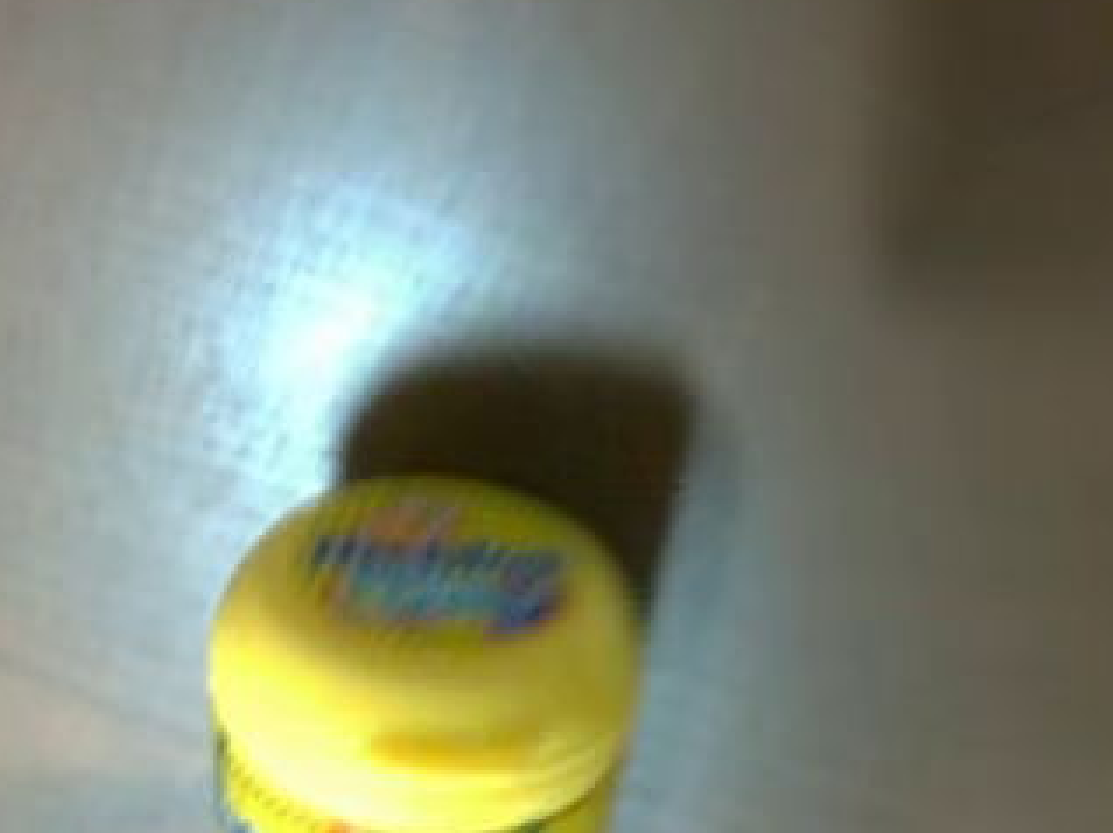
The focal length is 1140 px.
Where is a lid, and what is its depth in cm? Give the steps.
Pixel: (425, 631)
Edge pixels: (219, 621), (634, 690)
Apparent size = √((634 − 219)² + (690 − 621)²) = 421 px
Real size ≈ 4.9 cm
Depth = focal length × real size ÷ apparent size = 1140 × 4.9 ÷ 421 = 13.3 cm
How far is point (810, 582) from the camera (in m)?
0.171
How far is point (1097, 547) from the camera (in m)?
0.161
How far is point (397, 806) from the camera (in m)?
0.123
